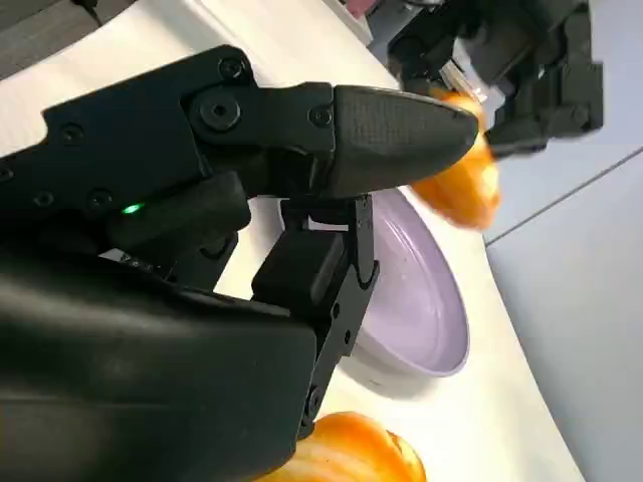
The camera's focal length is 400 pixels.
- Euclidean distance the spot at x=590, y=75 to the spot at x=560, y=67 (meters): 0.016
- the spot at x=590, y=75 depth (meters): 0.192
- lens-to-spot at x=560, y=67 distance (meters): 0.191
